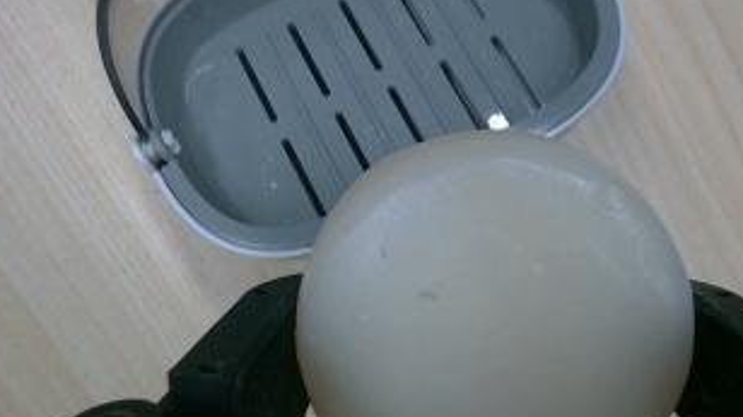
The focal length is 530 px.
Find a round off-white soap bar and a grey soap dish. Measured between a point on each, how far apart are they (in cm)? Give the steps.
Round off-white soap bar: pixel (495, 324), depth ~ 7.5 cm
Grey soap dish: pixel (281, 83), depth ~ 15.9 cm
Gap across the image ~ 8.6 cm
Depth gap = 15.9 - 7.5 = 8.4 cm
Straight-line distance = sqrt(gap across the image**2 + depth gap**2) = sqrt(8.6**2 + 8.4**2) = 12.0 cm
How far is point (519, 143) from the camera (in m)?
0.08
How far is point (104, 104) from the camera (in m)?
0.17
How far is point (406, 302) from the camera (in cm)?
7.5
